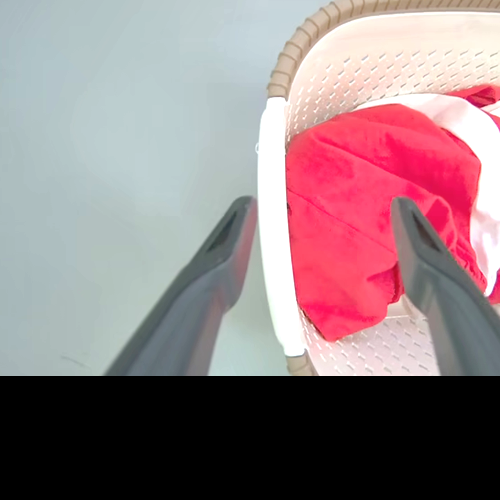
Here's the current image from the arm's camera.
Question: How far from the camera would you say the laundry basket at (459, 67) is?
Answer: 224 mm

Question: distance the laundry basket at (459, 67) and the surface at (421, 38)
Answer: 52 mm

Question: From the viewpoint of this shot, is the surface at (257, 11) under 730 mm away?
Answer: yes

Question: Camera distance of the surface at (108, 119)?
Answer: 294 mm

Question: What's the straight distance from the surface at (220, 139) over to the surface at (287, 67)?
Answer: 146 mm

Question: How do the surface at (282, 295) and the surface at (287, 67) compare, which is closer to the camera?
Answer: the surface at (282, 295)

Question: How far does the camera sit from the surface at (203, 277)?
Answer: 79 mm

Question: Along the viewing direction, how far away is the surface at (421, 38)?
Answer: 198 mm

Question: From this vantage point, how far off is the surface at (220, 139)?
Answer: 295 mm

